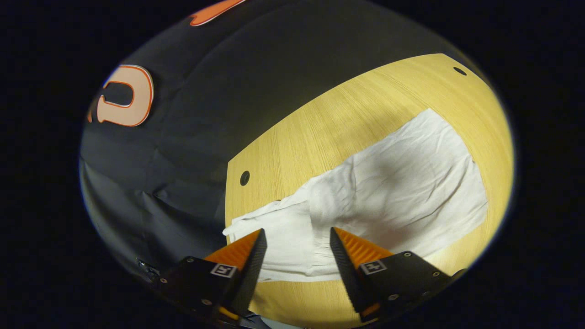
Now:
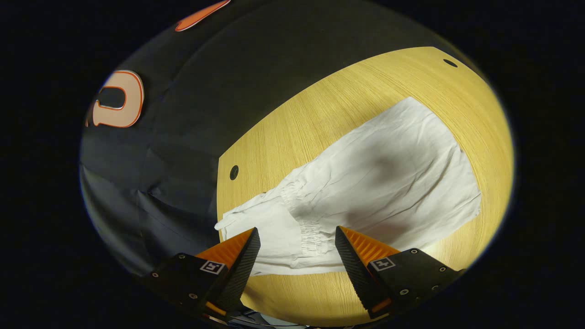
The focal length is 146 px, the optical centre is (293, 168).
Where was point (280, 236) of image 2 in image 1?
[294, 244]
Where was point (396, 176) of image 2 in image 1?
[415, 183]
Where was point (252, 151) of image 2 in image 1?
[265, 156]
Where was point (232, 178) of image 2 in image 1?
[242, 184]
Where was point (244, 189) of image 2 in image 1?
[256, 195]
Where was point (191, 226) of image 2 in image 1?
[197, 230]
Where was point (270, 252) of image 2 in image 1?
[282, 259]
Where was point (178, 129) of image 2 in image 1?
[188, 131]
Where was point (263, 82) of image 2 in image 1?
[279, 87]
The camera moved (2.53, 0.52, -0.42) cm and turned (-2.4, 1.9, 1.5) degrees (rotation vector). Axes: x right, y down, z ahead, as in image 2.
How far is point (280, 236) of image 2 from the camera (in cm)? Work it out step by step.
In image 1: (294, 244)
Lens distortion: too large to triangulate
Estimated depth: about 28.0 cm
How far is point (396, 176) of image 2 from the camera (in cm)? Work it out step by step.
In image 1: (415, 183)
Lens distortion: too large to triangulate
Estimated depth: about 15.5 cm
